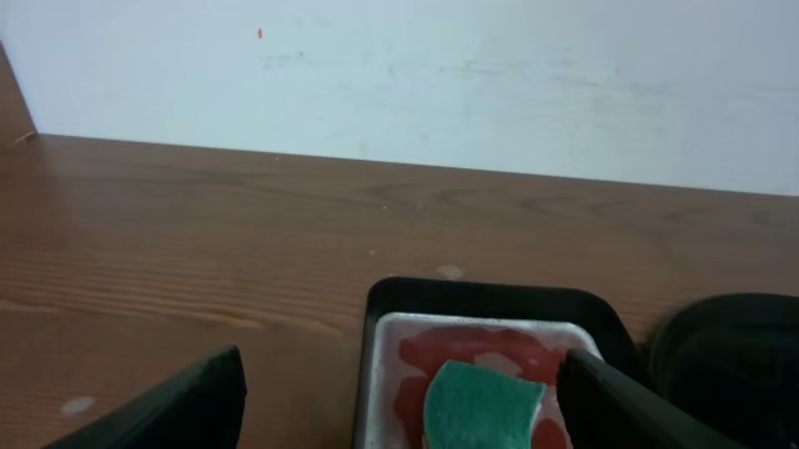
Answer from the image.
left-right and up-down from the gripper axis to the green sponge at [481, 403]	5 centimeters to the right / 13 centimeters down
the green sponge at [481, 403] z-depth	24 centimeters
the small metal tray at [506, 328] lateral position vs fingertips	8 centimeters to the right
the small metal tray at [506, 328] forward distance from tips along the gripper's axis	18 centimeters
